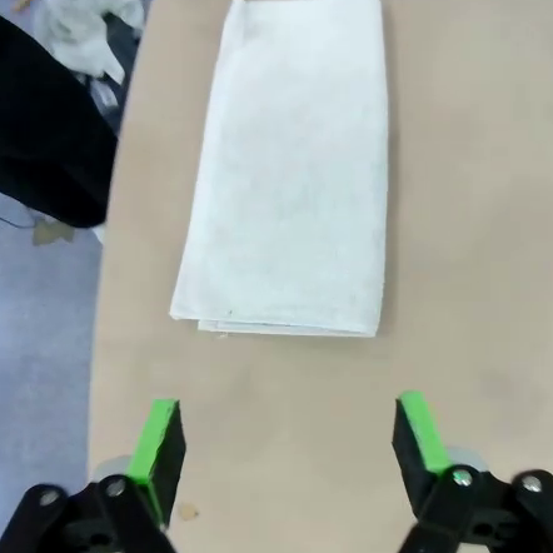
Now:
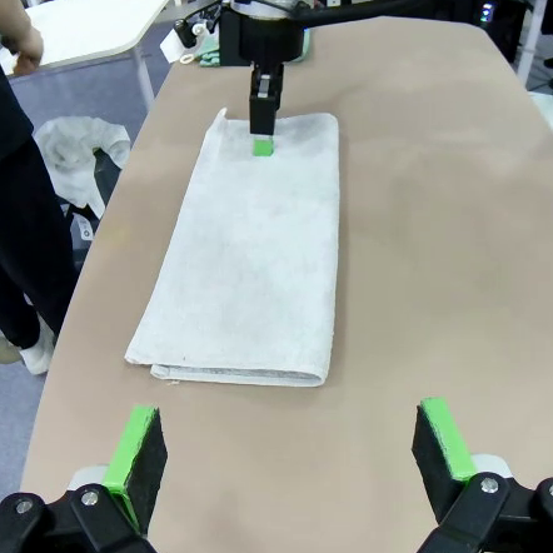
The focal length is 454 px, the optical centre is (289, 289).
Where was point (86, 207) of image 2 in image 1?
[104, 75]
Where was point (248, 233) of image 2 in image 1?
[285, 155]
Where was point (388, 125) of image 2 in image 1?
[438, 4]
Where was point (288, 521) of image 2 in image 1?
[341, 475]
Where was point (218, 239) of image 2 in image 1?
[252, 165]
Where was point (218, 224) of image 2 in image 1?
[250, 145]
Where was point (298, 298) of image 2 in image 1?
[345, 237]
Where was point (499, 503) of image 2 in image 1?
on the gripper
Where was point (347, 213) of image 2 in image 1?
[396, 125]
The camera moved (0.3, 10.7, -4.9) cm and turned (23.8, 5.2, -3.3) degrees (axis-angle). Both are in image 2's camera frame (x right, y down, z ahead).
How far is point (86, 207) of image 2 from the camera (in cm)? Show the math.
Same point in image 1: (104, 75)
Lens distortion: too large to triangulate
Estimated depth: about 133.5 cm
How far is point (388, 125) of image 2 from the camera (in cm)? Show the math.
Same point in image 1: (438, 4)
Lens distortion: too large to triangulate
Estimated depth: about 56.7 cm
